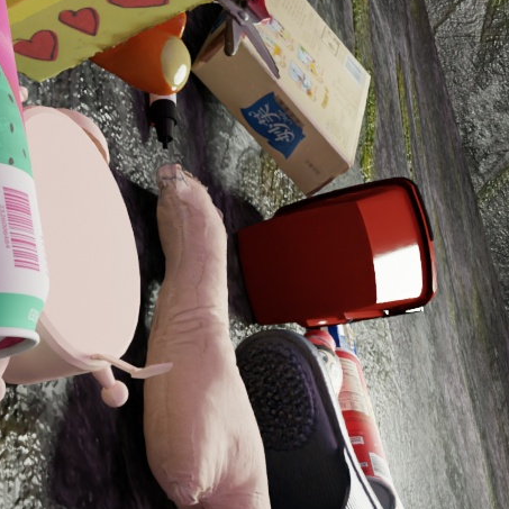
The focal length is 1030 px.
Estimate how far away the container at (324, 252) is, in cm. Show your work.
Endpoints: (241, 275), (431, 236)
Actual size ~ 17.3 cm
Size in the image = sqrt((431 - 241)**2 + (275 - 236)**2) = 194 px
Distance = focal length * actual size / size in the image = 1030 * 17.3 / 194 = 91.9 cm
